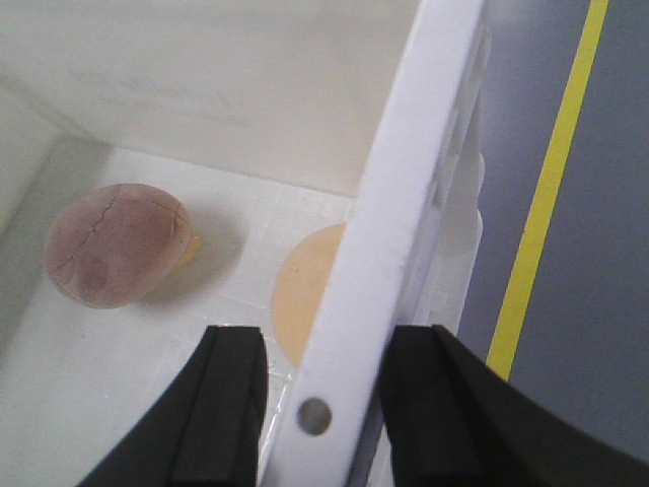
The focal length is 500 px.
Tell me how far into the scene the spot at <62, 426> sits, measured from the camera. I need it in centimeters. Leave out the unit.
34.1
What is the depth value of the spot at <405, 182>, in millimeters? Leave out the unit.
106
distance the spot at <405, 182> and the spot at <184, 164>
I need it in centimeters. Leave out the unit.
29.5
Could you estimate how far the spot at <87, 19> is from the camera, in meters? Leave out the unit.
0.270
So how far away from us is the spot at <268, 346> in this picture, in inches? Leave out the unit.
13.3
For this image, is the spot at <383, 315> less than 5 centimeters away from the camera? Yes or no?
no
